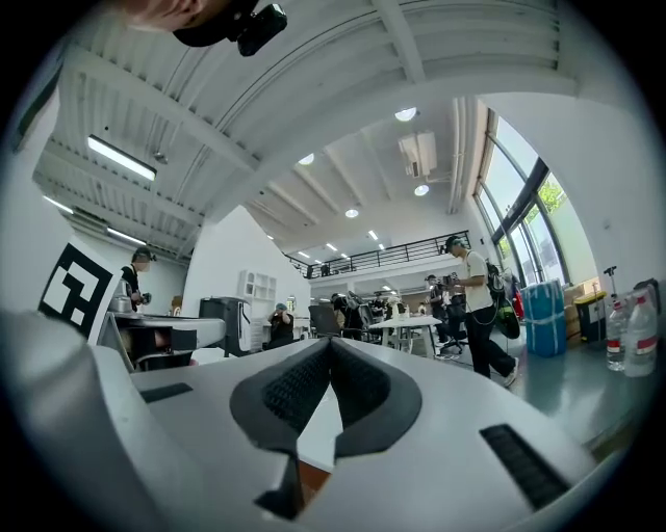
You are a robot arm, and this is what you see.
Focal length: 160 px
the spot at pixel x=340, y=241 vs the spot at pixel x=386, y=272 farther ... The spot at pixel x=340, y=241.
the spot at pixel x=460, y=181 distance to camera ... 12.9 feet.
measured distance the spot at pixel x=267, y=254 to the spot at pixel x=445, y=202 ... 22.7 feet.
